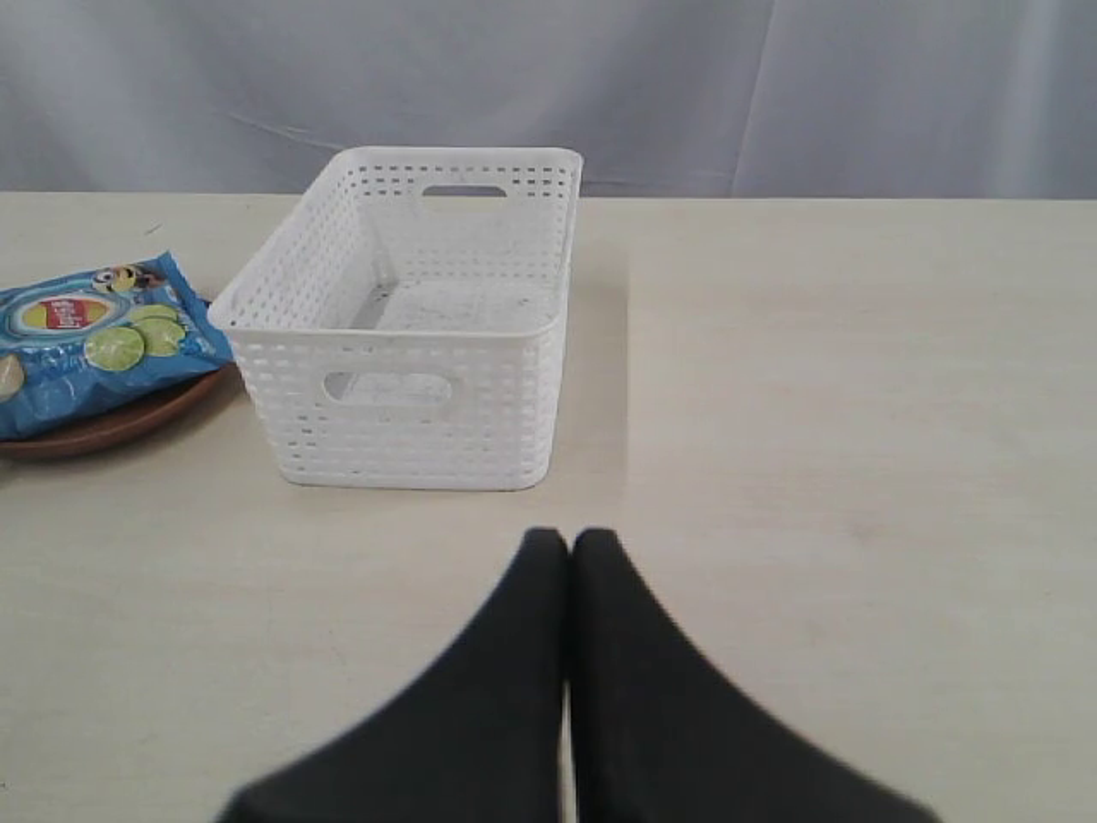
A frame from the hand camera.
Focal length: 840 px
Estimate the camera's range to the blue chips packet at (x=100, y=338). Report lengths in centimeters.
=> 42.7 centimeters.
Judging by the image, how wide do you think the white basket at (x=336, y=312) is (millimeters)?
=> 146 millimeters.
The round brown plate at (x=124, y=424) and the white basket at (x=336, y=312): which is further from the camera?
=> The white basket.
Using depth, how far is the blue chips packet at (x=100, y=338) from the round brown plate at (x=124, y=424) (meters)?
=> 0.047 meters.
